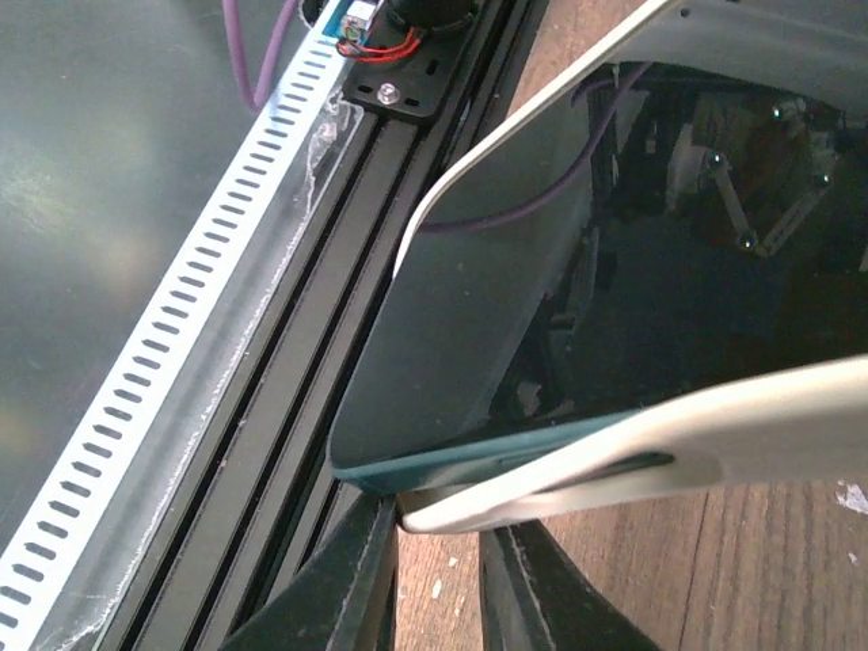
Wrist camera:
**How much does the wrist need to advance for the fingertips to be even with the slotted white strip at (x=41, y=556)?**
Approx. 12.3 cm.

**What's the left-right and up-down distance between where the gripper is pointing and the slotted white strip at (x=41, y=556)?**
Left by 20.8 cm and down by 15.4 cm.

